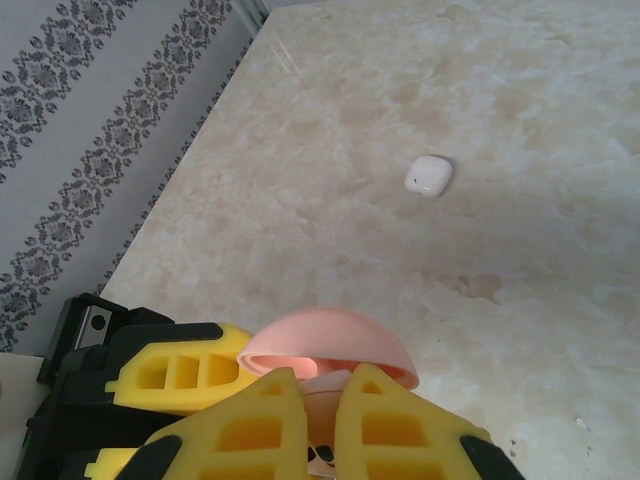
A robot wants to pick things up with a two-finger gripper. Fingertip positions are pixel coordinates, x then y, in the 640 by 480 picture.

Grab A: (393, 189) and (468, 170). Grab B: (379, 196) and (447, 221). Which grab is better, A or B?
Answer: A

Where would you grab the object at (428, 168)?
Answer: [[405, 173], [458, 186]]

